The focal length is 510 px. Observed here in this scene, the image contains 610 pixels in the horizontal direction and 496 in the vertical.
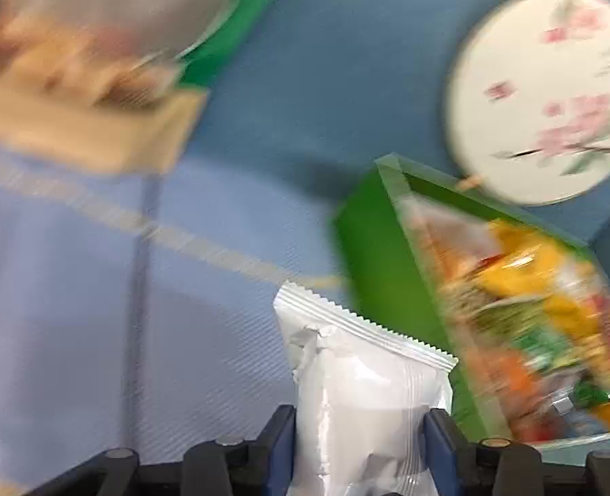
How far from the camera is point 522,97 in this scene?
1.200ft

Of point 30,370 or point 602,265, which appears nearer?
point 30,370

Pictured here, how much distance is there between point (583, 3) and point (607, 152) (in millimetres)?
151

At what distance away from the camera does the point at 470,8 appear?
0.338m

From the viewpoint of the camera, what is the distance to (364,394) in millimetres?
134

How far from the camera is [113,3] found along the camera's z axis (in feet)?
0.739

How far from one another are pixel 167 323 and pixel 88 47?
0.147 meters

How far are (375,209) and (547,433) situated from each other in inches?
7.15

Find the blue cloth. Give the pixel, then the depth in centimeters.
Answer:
(8, 312), 18.4 centimeters

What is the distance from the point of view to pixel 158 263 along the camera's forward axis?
0.254m

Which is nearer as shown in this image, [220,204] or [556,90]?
[220,204]

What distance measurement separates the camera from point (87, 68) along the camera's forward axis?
0.759ft

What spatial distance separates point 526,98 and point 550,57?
4.1 centimetres

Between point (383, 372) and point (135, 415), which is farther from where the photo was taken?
point (135, 415)

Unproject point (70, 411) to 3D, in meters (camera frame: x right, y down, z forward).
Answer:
(-0.092, 0.060, 0.173)

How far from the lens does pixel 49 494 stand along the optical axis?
7.6 cm

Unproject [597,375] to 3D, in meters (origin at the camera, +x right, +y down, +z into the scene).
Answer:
(0.222, 0.094, 0.328)

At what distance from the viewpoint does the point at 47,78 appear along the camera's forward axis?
0.742 ft
